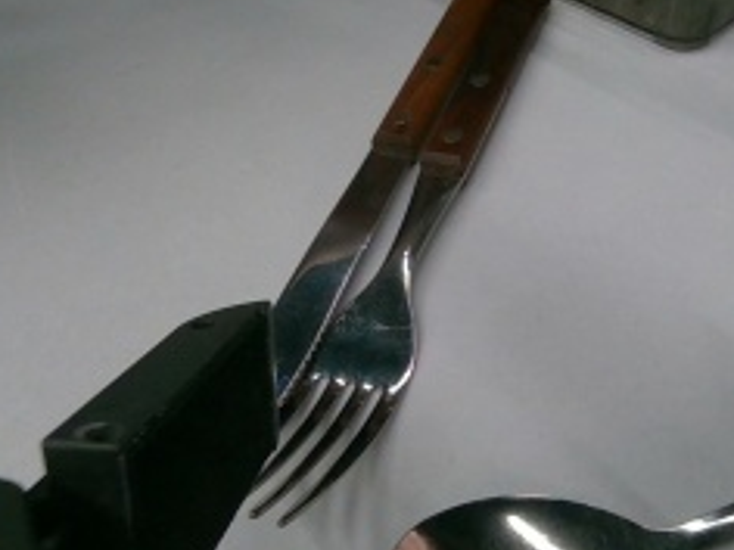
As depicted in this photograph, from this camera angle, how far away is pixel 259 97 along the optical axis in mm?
234

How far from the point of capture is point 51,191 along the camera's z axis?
0.223 metres

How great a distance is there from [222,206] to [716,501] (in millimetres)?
148

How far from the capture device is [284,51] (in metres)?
0.251

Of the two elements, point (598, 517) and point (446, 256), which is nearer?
point (598, 517)

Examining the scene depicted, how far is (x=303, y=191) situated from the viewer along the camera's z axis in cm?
19.9

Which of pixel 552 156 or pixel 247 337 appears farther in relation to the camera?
pixel 552 156

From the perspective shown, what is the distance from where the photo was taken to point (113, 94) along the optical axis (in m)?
0.253

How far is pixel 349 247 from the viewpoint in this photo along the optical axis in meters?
0.173

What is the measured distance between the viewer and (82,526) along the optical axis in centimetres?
6.5

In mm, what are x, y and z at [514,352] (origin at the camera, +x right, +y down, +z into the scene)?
(33, 17, 148)

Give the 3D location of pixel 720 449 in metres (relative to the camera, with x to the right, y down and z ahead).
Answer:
(0.069, 0.034, 0.123)

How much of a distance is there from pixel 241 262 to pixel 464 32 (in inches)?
4.13

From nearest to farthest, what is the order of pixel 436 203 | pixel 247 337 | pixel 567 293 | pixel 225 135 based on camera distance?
pixel 247 337, pixel 567 293, pixel 436 203, pixel 225 135

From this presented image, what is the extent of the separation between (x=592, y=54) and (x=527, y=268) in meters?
0.096

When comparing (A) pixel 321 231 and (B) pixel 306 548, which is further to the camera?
(A) pixel 321 231

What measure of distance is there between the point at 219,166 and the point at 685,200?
5.34 inches

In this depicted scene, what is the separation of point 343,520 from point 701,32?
0.182 meters

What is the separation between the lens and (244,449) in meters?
0.085

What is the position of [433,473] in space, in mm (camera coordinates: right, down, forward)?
(14, 40, 134)

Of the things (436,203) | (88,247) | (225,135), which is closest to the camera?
(436,203)

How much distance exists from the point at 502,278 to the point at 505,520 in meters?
0.066

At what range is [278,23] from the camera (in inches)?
10.46
